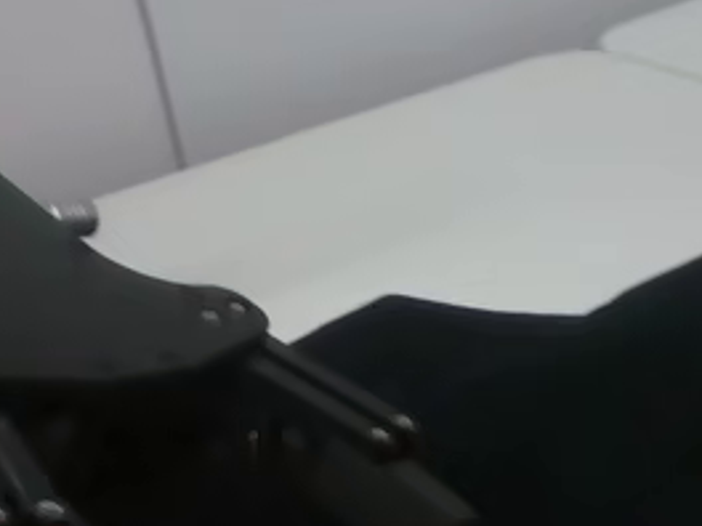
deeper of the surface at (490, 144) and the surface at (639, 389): surface at (490, 144)
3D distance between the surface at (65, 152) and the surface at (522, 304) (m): 0.355
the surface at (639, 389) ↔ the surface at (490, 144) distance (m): 0.270
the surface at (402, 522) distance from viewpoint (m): 0.280
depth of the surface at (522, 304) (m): 0.581
